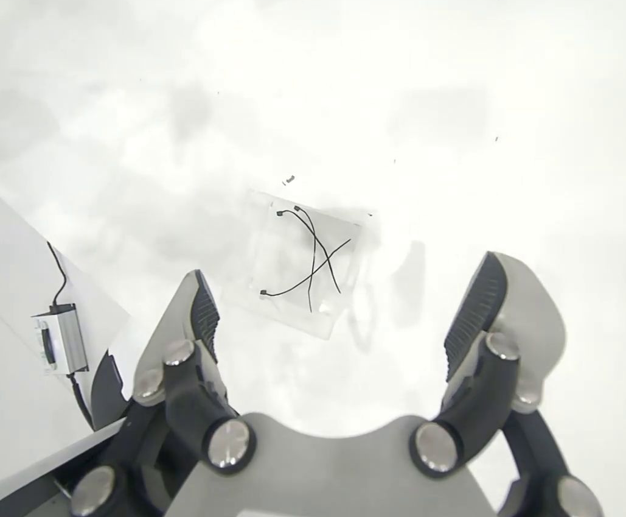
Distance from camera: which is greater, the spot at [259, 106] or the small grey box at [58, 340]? The small grey box at [58, 340]
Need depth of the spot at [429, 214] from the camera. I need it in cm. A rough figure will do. 21 cm
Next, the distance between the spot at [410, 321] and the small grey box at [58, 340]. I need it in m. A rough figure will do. 1.44 m
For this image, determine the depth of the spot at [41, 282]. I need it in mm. 1231 mm
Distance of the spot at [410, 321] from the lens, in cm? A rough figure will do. 23 cm
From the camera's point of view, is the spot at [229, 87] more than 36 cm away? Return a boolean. False
